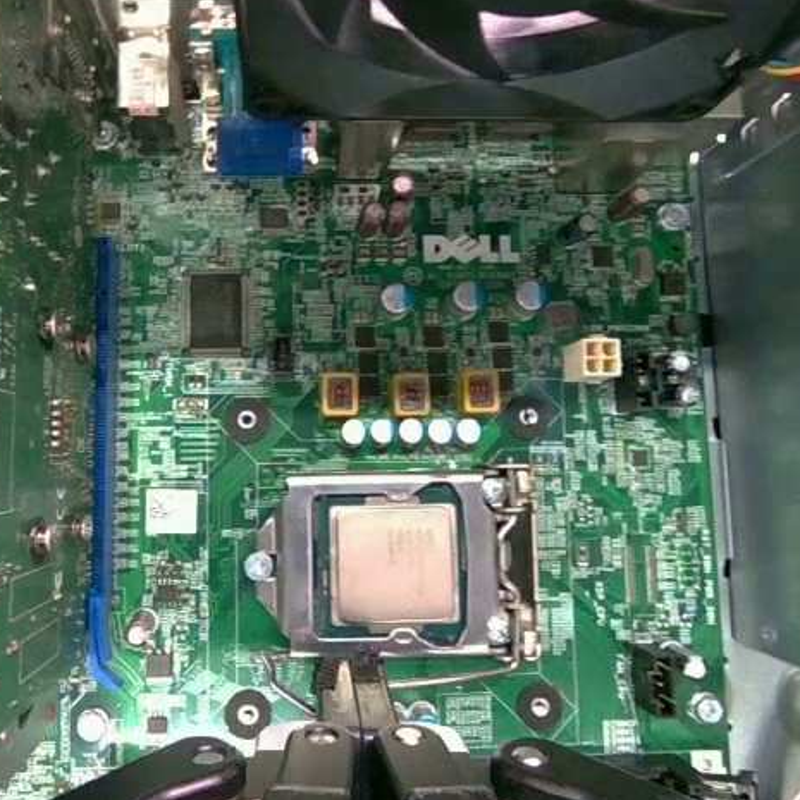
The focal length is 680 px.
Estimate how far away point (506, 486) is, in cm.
18.0
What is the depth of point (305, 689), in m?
0.17
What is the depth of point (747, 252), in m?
0.18
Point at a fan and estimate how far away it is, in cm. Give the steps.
Pixel: (332, 50)
Edges: (245, 51), (768, 51)
Size in the image = 768 - 245 = 523 px
Actual size ≈ 9.2 cm
Depth = focal length × actual size / size in the image = 680 × 9.2 / 523 = 12.0 cm
